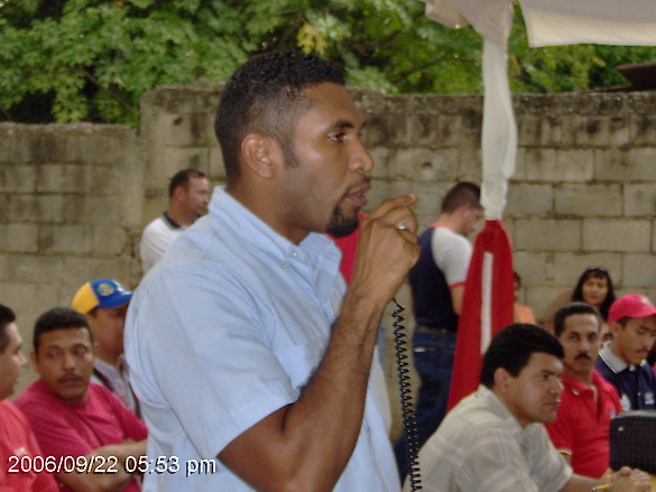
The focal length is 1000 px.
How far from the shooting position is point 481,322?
444cm

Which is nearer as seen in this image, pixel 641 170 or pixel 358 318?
pixel 358 318

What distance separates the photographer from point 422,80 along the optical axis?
11.2 metres

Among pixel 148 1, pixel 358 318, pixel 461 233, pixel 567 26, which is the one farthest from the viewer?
pixel 148 1

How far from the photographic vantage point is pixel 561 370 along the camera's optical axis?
12.2ft

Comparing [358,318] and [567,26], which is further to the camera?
[567,26]

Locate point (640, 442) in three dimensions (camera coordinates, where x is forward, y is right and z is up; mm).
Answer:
(3062, 960, -602)

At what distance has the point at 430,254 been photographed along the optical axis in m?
5.49

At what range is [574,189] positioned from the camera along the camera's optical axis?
669cm

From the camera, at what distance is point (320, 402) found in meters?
1.54

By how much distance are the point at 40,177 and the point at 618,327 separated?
4074 millimetres

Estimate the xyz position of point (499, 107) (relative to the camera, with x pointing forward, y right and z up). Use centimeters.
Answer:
(431, 74, 60)

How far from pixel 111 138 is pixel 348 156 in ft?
17.6

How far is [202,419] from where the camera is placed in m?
1.57

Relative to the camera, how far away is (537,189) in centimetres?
671

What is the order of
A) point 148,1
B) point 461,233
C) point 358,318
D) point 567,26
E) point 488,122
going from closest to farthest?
point 358,318 → point 567,26 → point 488,122 → point 461,233 → point 148,1

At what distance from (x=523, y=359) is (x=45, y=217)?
435 centimetres

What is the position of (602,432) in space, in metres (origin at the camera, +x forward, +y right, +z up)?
(4.53, 1.25, -0.85)

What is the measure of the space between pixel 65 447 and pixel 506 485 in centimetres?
164

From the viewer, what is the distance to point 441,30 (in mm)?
10464

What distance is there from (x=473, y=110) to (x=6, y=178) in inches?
131

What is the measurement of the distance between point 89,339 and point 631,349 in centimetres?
283

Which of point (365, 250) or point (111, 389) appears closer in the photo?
point (365, 250)
